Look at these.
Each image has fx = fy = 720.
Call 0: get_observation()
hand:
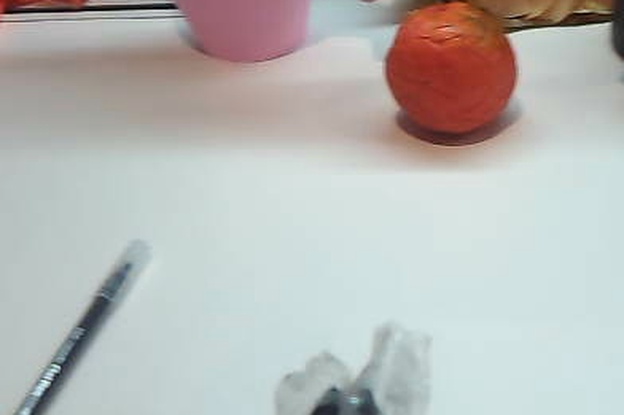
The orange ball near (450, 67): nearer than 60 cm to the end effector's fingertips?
Yes
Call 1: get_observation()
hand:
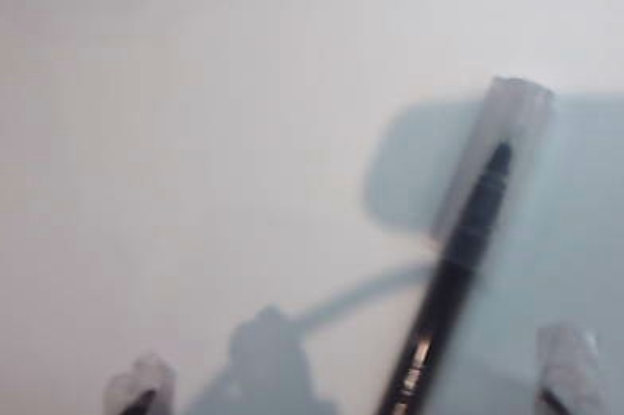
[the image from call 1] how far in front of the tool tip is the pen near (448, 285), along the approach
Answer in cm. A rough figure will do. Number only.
4
